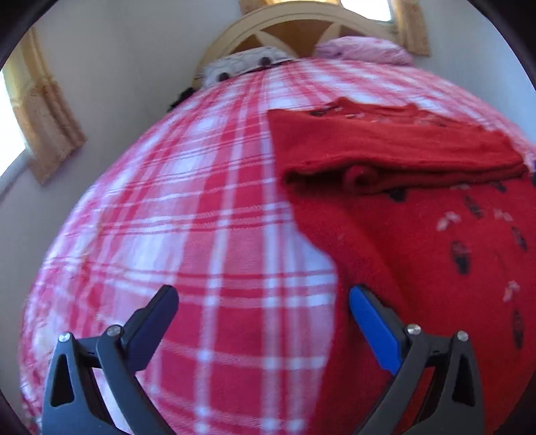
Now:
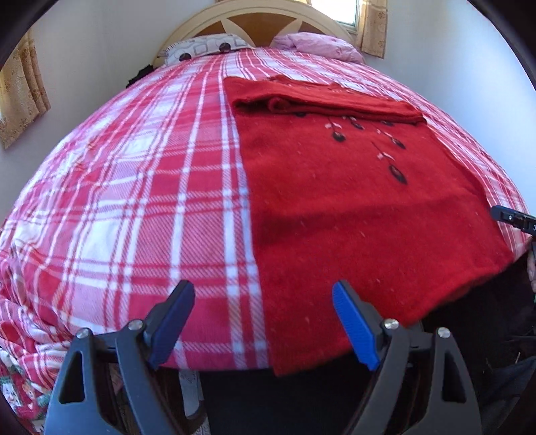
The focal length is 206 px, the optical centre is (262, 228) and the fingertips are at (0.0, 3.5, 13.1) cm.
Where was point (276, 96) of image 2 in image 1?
[357, 163]
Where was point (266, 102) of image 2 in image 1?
[341, 175]
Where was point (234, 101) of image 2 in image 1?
[284, 171]
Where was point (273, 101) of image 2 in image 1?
[353, 173]
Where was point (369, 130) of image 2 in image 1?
[487, 217]
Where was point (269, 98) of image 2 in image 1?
[345, 167]
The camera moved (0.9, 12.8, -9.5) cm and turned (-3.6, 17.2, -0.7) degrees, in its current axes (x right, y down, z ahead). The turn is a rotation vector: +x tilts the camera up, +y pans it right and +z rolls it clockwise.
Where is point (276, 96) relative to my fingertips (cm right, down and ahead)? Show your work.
In image 1: (357, 163)
Lens distortion: too large to triangulate
Estimated depth ~ 24.8 cm
Right of the camera ~ 2.1 cm
Down from the camera ~ -18.8 cm
From the fingertips = (right, down, depth) - fingertips = (2.1, -18.8, 24.8) - (0.0, 3.5, 13.1) = (2.1, -22.3, 11.7) cm
Is that point where the fingertips would close? no
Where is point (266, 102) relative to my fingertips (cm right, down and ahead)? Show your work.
In image 1: (341, 175)
Lens distortion: too large to triangulate
Estimated depth ~ 25.3 cm
Right of the camera ~ 0.7 cm
Down from the camera ~ -18.0 cm
From the fingertips = (right, down, depth) - fingertips = (0.7, -18.0, 25.3) - (0.0, 3.5, 13.1) = (0.7, -21.5, 12.2) cm
Is that point where the fingertips would close? no
